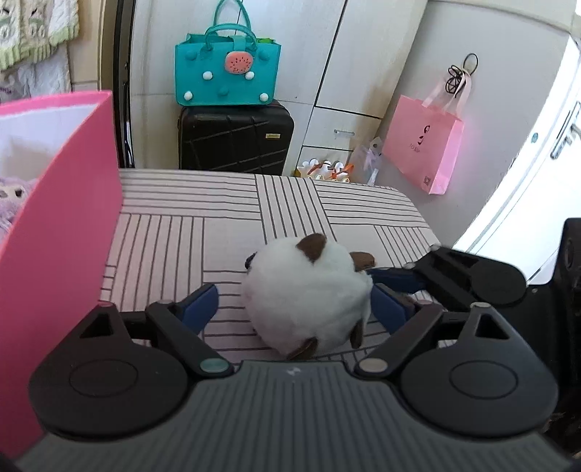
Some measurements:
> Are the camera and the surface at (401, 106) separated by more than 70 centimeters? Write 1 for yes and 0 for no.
1
